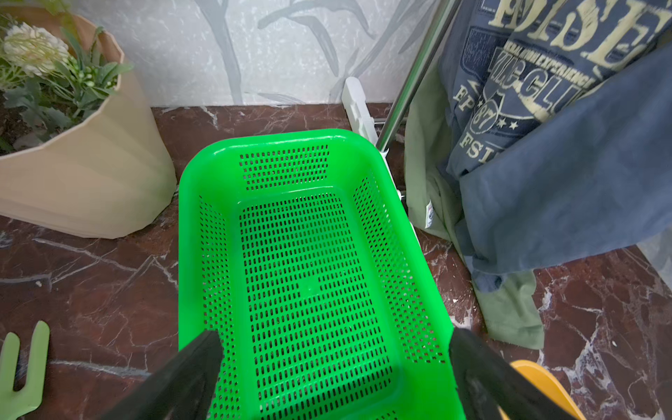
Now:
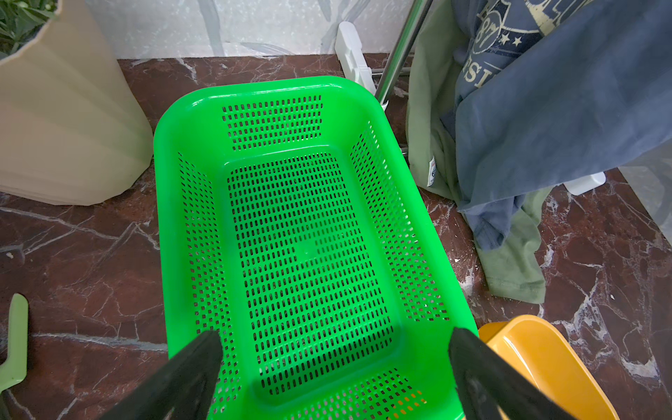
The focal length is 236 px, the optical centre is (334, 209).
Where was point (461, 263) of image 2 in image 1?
[460, 304]
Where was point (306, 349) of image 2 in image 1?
[306, 386]
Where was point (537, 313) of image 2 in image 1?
[536, 359]
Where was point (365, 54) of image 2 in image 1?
[369, 103]
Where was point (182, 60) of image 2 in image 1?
[205, 108]
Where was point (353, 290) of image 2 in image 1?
[353, 328]
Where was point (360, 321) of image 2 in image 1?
[360, 360]
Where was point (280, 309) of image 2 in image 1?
[283, 344]
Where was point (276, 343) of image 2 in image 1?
[277, 380]
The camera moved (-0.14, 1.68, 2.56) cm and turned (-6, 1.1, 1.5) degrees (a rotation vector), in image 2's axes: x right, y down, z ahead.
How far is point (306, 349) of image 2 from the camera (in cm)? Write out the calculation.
Match in image 1: (306, 386)
Lens distortion: small, but non-square pixels can throw off triangulation
Estimated depth: about 28.2 cm
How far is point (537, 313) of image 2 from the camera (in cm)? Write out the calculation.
Match in image 1: (536, 359)
Lens distortion: small, but non-square pixels can throw off triangulation
Estimated depth: about 35.1 cm
